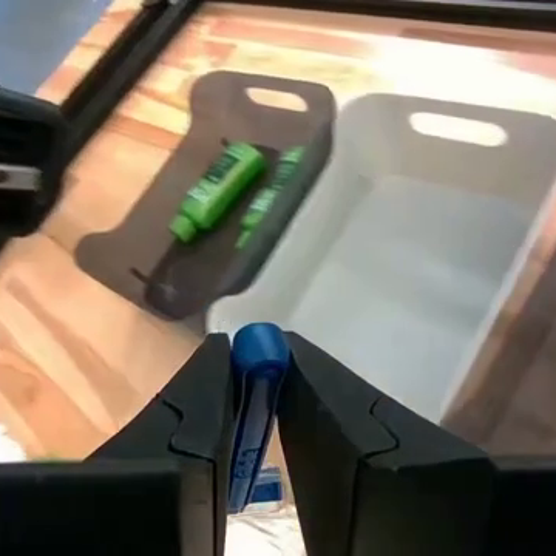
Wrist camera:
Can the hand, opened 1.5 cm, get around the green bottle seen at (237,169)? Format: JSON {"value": false}
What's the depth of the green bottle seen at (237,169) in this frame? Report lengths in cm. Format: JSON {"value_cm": 42.0}
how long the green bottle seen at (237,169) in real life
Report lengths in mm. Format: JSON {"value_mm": 98}
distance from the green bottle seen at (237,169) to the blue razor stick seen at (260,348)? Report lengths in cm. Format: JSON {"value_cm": 34.3}
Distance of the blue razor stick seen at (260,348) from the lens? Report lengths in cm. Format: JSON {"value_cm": 9.2}
